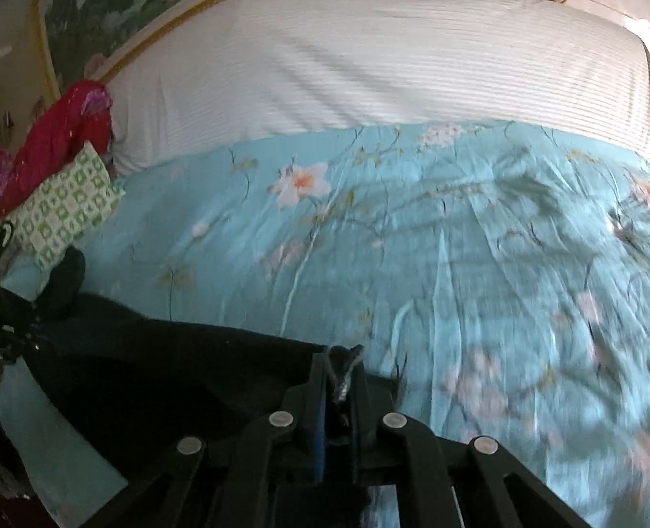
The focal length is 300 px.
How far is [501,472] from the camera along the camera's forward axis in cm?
4.8

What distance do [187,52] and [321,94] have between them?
0.32 m

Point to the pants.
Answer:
[167,368]

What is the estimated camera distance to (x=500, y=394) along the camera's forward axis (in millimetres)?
142

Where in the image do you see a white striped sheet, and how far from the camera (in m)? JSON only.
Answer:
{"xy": [361, 64], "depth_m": 0.425}

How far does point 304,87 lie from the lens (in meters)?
0.48

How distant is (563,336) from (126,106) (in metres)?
0.95

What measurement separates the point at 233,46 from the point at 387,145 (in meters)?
0.37

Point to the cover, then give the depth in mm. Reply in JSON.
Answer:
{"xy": [482, 257], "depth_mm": 235}

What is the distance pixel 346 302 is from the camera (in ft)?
0.79

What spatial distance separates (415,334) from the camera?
0.644ft

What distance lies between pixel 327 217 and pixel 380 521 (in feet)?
1.05

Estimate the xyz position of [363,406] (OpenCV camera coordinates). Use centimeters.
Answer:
(1.1, 4.2, 8.0)

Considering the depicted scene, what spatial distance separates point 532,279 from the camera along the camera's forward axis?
199 mm

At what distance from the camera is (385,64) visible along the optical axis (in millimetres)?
412

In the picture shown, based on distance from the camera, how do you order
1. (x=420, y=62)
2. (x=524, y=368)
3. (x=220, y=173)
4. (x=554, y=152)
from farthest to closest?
(x=220, y=173) → (x=420, y=62) → (x=554, y=152) → (x=524, y=368)

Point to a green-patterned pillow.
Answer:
(66,204)

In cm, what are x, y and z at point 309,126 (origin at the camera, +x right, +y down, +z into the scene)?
(-3.1, -26.6, 53.0)

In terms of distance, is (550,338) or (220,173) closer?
(550,338)

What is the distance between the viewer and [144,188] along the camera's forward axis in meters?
0.64

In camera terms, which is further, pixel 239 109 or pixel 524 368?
pixel 239 109
